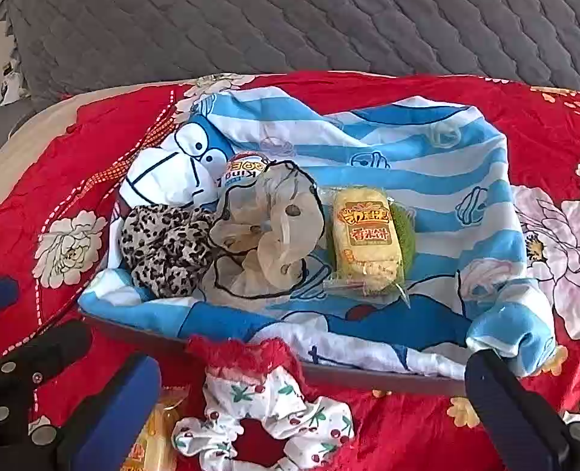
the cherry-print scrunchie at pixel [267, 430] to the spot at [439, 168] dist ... 25.0 cm.
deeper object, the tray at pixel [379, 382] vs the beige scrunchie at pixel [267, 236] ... The beige scrunchie.
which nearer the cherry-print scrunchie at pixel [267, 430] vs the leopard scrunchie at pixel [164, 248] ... The cherry-print scrunchie.
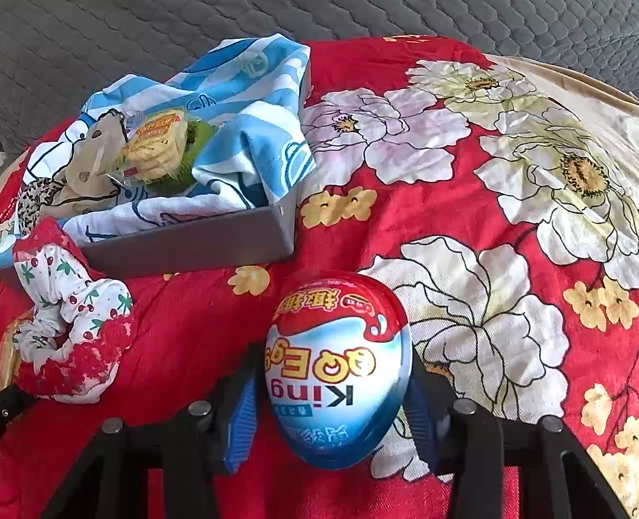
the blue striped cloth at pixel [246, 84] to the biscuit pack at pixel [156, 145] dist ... 15.1 cm.
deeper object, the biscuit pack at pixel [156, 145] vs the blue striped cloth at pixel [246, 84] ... The blue striped cloth.
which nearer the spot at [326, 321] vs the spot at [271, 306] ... The spot at [326, 321].
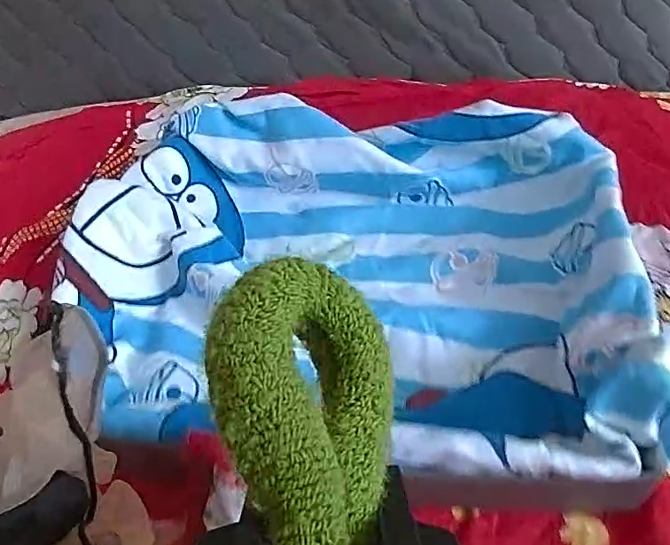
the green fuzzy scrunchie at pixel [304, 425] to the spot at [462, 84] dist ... 45.1 cm.
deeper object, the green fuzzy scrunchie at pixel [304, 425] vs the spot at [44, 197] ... The spot at [44, 197].
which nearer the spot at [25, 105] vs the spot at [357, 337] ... The spot at [357, 337].
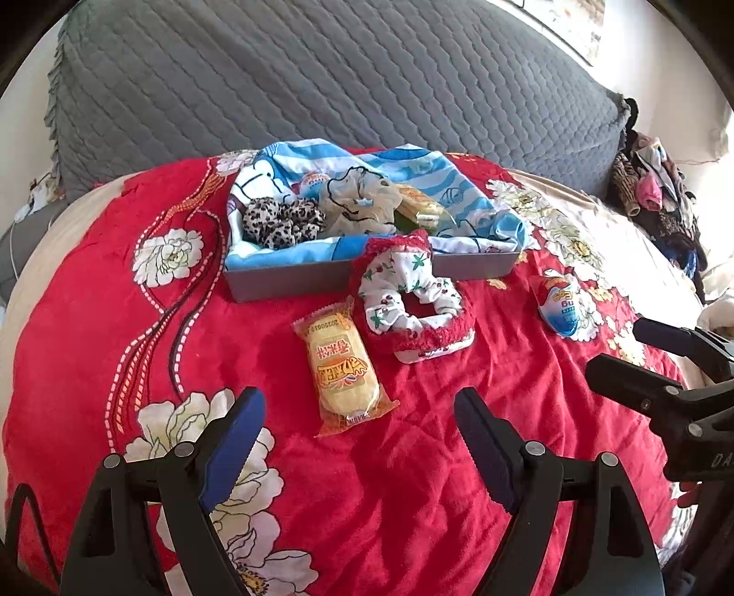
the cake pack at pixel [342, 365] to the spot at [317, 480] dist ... 7.8 cm.
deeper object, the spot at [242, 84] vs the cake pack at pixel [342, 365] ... The spot at [242, 84].
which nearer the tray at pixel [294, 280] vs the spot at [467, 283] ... The tray at pixel [294, 280].
